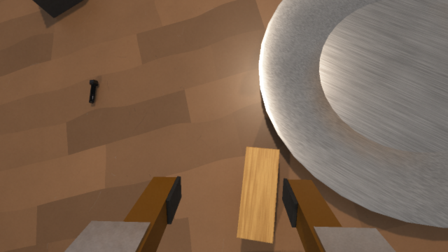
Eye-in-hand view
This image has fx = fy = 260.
The approach-axis offset between the TCP and the plate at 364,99 is 93 millimetres.
The distance from the camera to the bolt is 269 millimetres.
Along the tool axis, the block at 258,194 sits beyond the tool tip by 42 millimetres.
Relative to the jaws, the side-to-side position of the plate is 110 millimetres to the right.
Compared with the fingertips, the block at 258,194 sits off to the side by 19 millimetres to the right.
The up/down offset of the bolt from the tool axis, in the end effector's frame, is 36 millimetres up.
